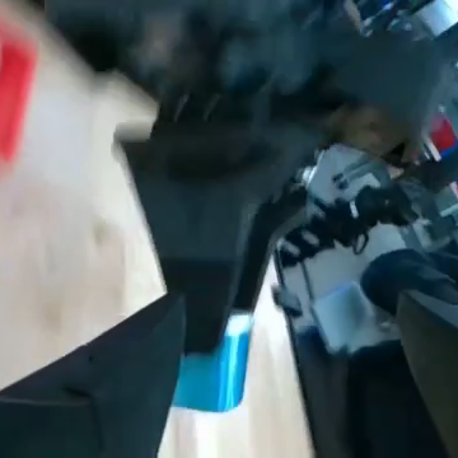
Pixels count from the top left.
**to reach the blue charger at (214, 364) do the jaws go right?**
No

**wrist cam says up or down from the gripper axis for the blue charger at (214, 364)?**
Down

